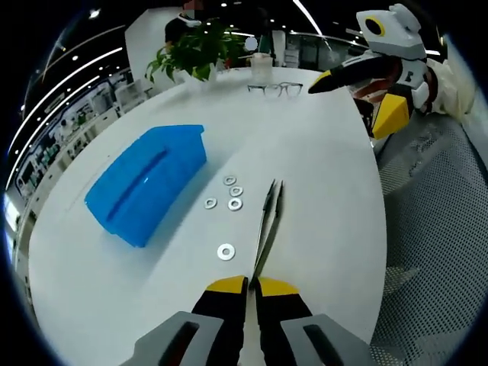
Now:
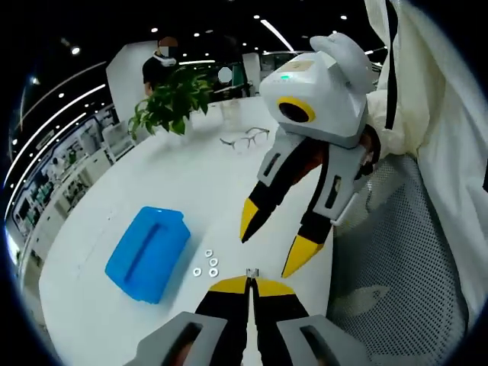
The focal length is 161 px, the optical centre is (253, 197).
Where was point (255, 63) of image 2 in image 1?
[281, 41]
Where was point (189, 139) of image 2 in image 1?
[211, 89]
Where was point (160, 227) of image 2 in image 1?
[168, 153]
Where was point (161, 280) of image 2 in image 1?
[156, 209]
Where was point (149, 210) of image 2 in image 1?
[159, 130]
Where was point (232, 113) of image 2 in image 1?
[262, 68]
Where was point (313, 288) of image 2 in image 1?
[369, 238]
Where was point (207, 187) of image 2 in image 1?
[231, 120]
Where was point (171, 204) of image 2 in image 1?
hidden
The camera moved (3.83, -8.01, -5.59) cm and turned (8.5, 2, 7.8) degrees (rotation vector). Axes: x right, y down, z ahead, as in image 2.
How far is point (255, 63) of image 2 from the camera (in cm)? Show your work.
Match in image 1: (281, 41)
Lens distortion: too large to triangulate
Estimated depth ≈ 402.8 cm
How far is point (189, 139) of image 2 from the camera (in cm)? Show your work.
Match in image 1: (211, 89)
Lens distortion: too large to triangulate
Estimated depth ≈ 66.4 cm
